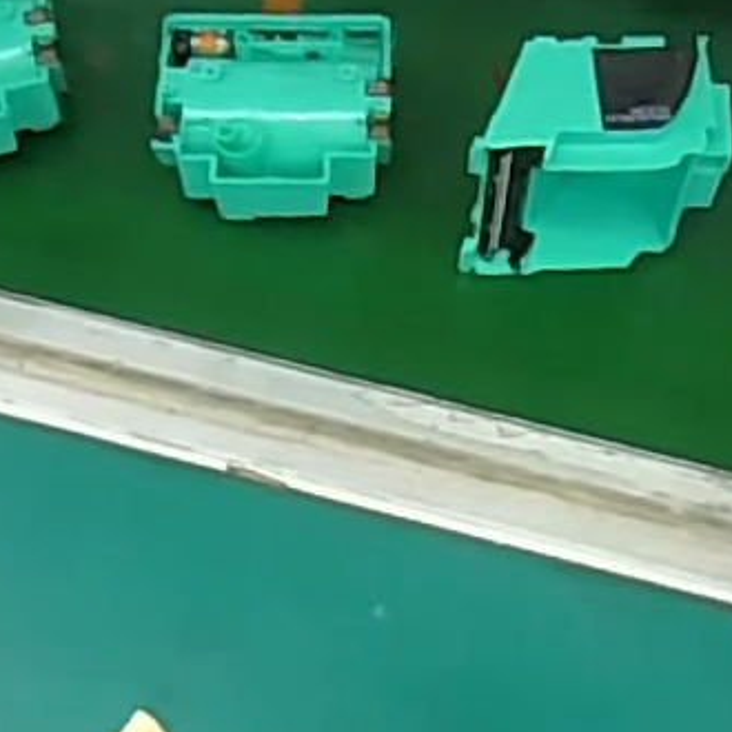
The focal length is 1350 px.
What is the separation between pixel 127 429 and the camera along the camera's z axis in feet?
1.347

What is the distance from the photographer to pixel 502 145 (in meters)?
0.375

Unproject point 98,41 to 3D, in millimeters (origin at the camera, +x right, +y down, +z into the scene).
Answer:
(-95, -116, 476)

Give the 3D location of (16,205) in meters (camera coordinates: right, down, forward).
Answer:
(-0.121, -0.056, 0.468)

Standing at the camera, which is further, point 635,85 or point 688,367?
point 688,367

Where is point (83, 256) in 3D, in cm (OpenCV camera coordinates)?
(-9.8, -3.8, 47.0)

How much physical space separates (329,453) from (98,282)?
0.388ft

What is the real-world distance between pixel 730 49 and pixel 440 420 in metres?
0.180

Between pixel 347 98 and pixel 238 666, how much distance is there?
17.3 centimetres

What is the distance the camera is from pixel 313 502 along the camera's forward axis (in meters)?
0.399

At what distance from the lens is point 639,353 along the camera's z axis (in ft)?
1.473

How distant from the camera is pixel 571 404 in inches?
17.83

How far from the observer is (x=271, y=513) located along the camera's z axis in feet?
1.312

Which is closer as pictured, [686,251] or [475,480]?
[475,480]

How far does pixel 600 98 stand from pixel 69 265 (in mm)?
197

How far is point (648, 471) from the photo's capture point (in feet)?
1.333

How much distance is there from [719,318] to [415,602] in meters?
0.142

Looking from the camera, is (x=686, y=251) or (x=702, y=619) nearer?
(x=702, y=619)

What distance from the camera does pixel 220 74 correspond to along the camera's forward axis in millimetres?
427

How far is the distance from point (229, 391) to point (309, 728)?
10.0 cm

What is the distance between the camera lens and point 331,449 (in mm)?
406
